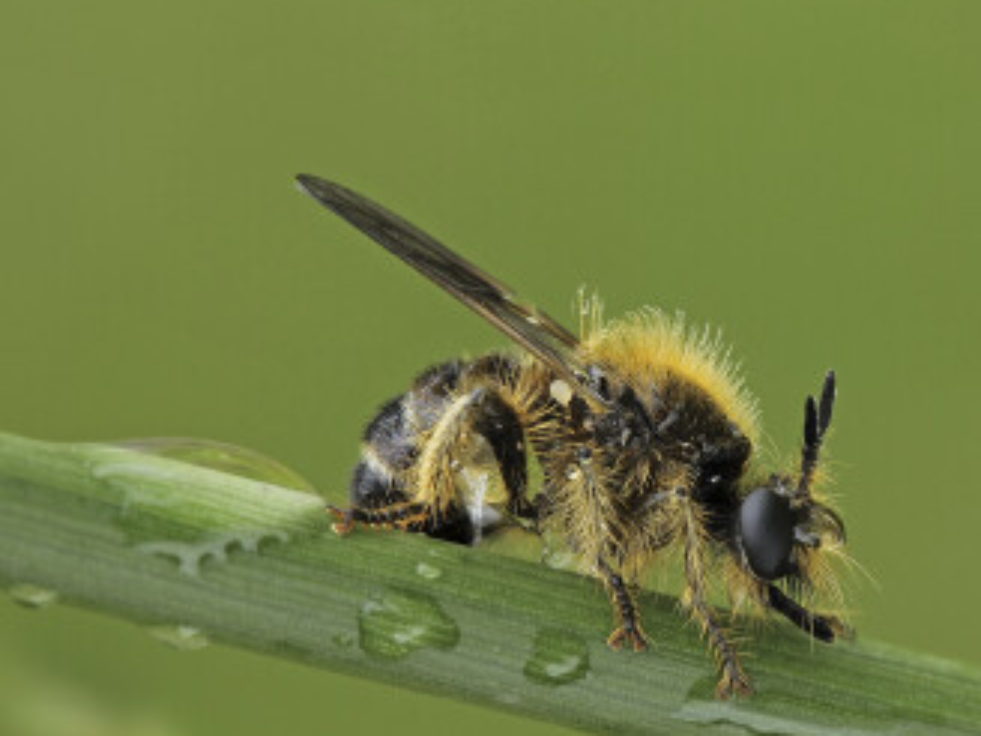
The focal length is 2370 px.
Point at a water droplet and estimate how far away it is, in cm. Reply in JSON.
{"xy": [776, 722], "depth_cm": 6.1}
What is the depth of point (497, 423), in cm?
7.6
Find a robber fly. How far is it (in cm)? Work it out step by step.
Pixel: (596, 456)
Endpoints: (297, 181), (835, 581)
Size in the image = √((835 - 297)² + (581 - 181)²) = 670 px
Actual size ≈ 2.1 cm
Depth = focal length × actual size / size in the image = 2370 × 2.1 / 670 = 7.4 cm
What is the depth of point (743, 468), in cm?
7.6
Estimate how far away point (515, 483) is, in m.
0.077
